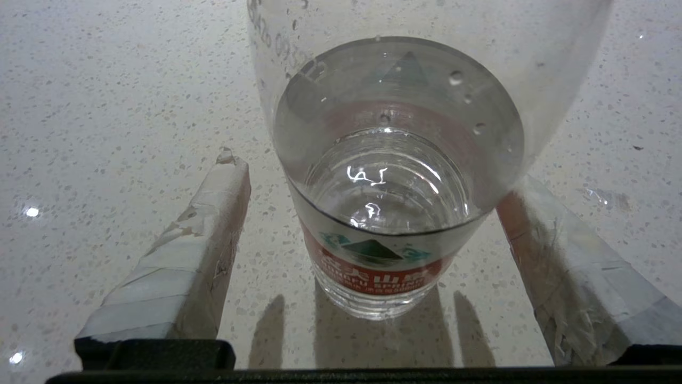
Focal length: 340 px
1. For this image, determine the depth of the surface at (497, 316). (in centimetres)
16 centimetres
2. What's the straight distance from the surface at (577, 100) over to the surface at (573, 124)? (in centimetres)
2 centimetres
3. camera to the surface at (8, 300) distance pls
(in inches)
7 inches
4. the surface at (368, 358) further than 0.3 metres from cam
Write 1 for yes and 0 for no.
0
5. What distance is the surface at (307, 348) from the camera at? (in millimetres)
157 millimetres
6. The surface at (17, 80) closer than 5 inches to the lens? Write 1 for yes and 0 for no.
0
